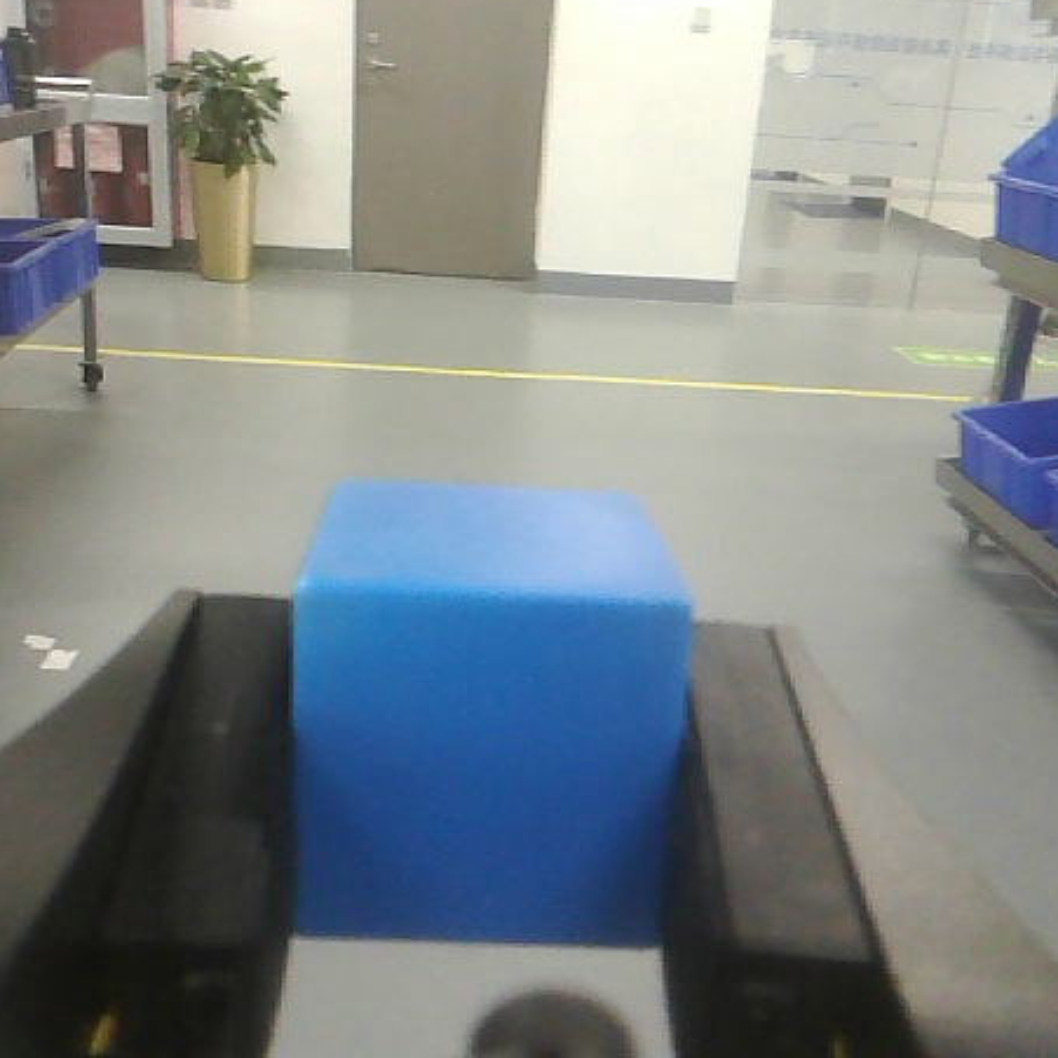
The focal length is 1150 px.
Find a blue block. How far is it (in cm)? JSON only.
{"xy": [493, 636], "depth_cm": 9.1}
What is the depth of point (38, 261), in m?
2.79
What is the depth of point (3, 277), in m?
2.61
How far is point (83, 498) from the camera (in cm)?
273.5
